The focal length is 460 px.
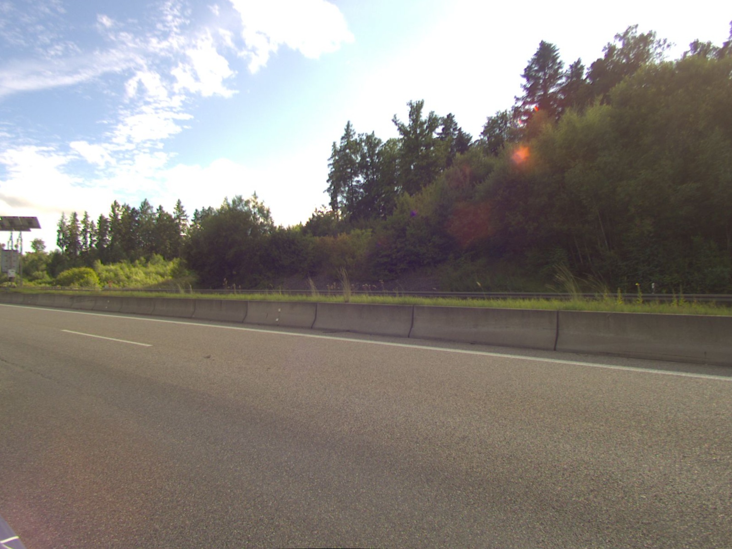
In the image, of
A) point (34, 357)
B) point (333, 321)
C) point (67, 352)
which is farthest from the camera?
point (333, 321)

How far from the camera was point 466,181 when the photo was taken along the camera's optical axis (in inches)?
1670

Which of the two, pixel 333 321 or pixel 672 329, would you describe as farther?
pixel 333 321

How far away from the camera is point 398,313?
39.8 feet

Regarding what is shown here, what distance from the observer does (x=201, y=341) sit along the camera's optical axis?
37.5ft

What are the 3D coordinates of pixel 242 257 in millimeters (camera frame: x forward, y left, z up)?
(54254, 14994, 2022)

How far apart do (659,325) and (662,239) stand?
21965 millimetres

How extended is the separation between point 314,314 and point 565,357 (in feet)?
24.5

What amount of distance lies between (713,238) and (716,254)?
247 cm

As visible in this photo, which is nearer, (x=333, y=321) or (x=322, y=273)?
(x=333, y=321)

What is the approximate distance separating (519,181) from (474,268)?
7580 millimetres

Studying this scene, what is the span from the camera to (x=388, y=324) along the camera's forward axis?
40.3 ft

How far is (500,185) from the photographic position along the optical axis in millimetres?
33267

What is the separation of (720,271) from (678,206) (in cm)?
385

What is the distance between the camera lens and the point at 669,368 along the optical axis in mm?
7738

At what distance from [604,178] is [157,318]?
25.3m

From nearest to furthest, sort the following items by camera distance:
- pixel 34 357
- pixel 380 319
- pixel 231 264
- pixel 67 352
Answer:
1. pixel 34 357
2. pixel 67 352
3. pixel 380 319
4. pixel 231 264

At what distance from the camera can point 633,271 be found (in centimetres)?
2763

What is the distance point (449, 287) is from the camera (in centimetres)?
3548

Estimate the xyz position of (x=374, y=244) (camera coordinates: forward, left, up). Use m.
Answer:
(42.79, -0.68, 2.67)

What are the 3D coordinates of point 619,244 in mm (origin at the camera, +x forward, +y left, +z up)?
(31782, -16878, 1907)

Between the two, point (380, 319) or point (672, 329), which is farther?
point (380, 319)

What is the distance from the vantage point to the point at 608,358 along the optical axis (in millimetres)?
8720
